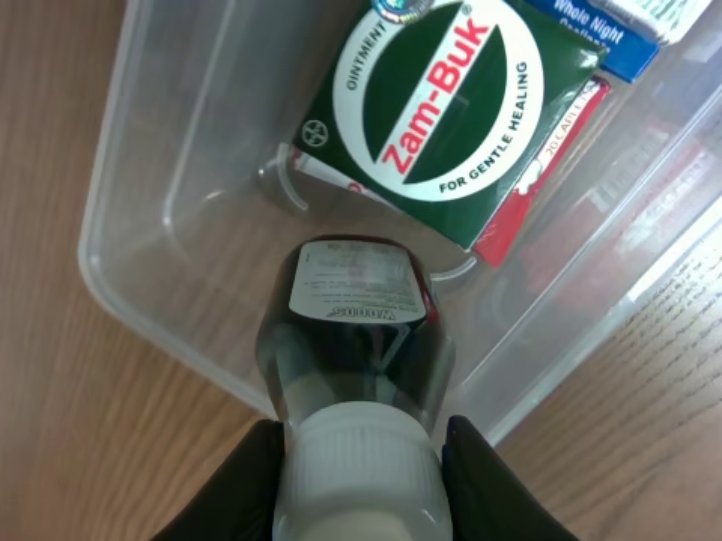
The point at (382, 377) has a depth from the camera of 11.2 cm.
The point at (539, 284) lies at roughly 21.4 cm from the camera.
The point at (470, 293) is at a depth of 22.4 cm.
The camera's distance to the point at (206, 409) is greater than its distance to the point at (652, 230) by 10.7 cm.
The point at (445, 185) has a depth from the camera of 13.8 cm.
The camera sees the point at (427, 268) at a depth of 22.3 cm.
